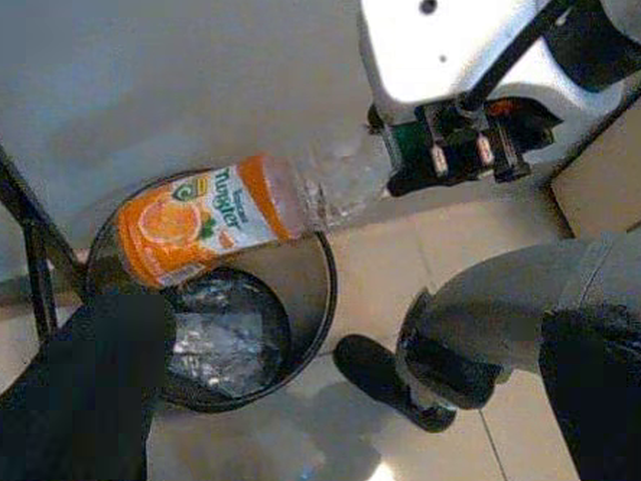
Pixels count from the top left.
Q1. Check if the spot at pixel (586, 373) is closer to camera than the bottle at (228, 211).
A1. yes

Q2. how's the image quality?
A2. grainy and a bit soft

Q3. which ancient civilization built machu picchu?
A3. the inca built machu picchu in the 15th century.

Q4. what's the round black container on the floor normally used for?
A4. it's normally used for holding trash until it's thrown out.

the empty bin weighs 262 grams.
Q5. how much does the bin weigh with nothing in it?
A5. 262 grams

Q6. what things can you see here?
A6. there's a plastic bottle with an orange label, a round bin with a bag in it, part of a white robot, a person's leg and shoe, and a tiled floor.

